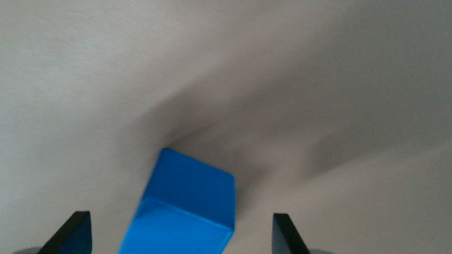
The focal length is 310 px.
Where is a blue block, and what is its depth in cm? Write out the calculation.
Location: (181, 229)
Edge pixels: (139, 204), (228, 241)
Size in the image = sqrt((228 - 139)**2 + (241 - 204)**2) = 96 px
Real size ~ 4.7 cm
Depth = focal length * real size / size in the image = 310 * 4.7 / 96 = 15.2 cm
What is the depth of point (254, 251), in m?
0.22
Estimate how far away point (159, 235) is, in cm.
15.2
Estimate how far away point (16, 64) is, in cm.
17.5
